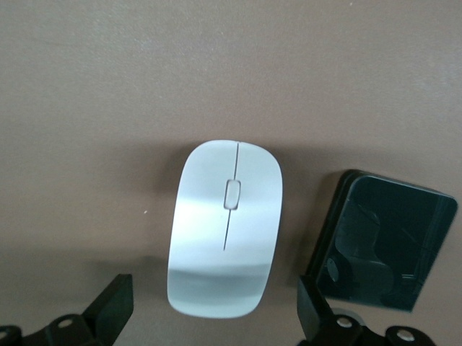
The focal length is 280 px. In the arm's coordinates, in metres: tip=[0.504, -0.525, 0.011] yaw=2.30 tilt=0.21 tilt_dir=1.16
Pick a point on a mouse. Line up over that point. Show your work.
Mouse: at (225, 228)
Going straight down, the gripper lands at: (215, 280)
Error right in the picture ≈ 0.007 m
Error up in the picture ≈ 0.034 m
Picture right, in the arm's axes = (cos(yaw), sin(yaw)) = (cos(2.30), sin(2.30)) = (-0.666, 0.746)
Picture up, in the arm's axes = (-sin(yaw), cos(yaw)) = (-0.746, -0.666)
Move = error right × picture right + error up × picture up = 0.007 × (-0.666, 0.746) + 0.034 × (-0.746, -0.666) = (-0.030, -0.017) m
Target = tip + move = (0.504, -0.525) + (-0.030, -0.017) = (0.474, -0.542) m
Length of the move = √((-0.030)² + (-0.017)²) = 0.034 m
Already lined up (within 0.02 m)? 0.034 ≥ 0.02, so no
